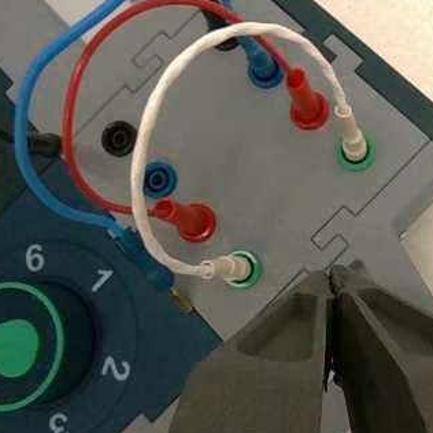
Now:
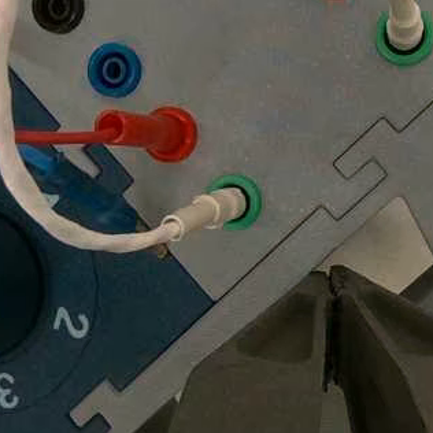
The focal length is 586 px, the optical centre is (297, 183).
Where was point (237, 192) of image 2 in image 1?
[245, 260]
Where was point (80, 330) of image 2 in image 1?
[122, 374]
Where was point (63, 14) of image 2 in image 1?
[122, 143]
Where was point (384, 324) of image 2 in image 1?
on the gripper
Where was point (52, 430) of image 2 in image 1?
out of view
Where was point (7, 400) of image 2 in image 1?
out of view
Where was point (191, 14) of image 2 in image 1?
[212, 142]
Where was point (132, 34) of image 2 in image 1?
[171, 156]
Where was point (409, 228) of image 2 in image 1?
hidden
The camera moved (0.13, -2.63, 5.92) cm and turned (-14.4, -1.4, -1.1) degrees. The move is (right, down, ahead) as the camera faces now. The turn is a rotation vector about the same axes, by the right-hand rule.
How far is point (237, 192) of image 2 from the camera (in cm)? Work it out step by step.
Same point in image 1: (245, 260)
Lens distortion: small
Corrected for the turn = (245, 260) rotated by (14.4, 1.4, 1.1) degrees = (259, 111)
Shift in y = 111 - 192 = -81 px
Pixels from centre = 111 - 183 = -72 px
Depth = (focal length × move down - pixels from centre × move ahead) / shift = (586 × (-2.63) - (-72) × 5.92) / (-81) = (-1541.18 - (-426.24)) / (-81) = -1114.94 / (-81) = 13.8 cm
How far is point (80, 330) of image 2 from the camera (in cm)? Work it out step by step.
Same point in image 1: (122, 374)
Lens distortion: small
Corrected for the turn = (122, 374) rotated by (14.4, 1.4, 1.1) degrees = (143, 217)
Shift in y = 217 - 330 = -113 px
Pixels from centre = 217 - 183 = 34 px
Depth = (focal length × move down - pixels from centre × move ahead) / shift = (586 × (-2.63) - 34 × 5.92) / (-113) = (-1541.18 - 201.28) / (-113) = -1742.46 / (-113) = 15.4 cm
